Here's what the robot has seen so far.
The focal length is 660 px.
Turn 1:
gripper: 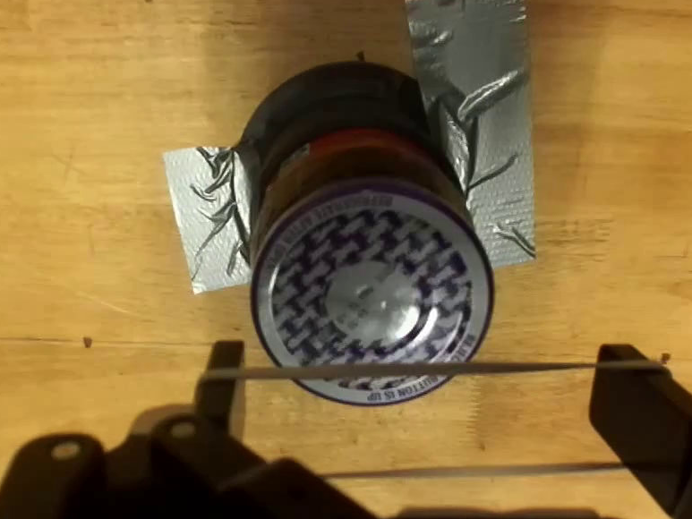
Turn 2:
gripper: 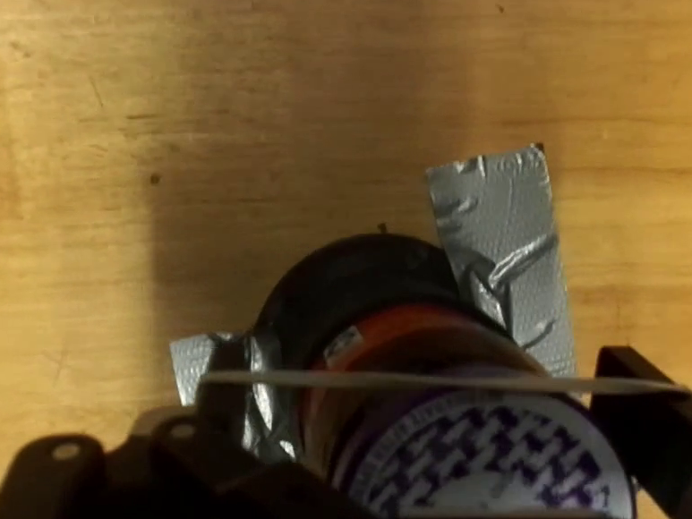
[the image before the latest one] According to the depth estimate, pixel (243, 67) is 11.3 inches from the camera.
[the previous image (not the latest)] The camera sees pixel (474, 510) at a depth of 14.8 inches.
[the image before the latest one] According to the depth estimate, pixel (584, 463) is 14.4 inches from the camera.
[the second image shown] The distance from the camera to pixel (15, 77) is 9.6 inches.
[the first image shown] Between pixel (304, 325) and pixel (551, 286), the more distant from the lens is pixel (551, 286).
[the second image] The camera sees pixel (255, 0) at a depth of 9.9 inches.
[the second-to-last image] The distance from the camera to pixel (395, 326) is 7.5 inches.
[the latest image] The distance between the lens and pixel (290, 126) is 10.2 inches.
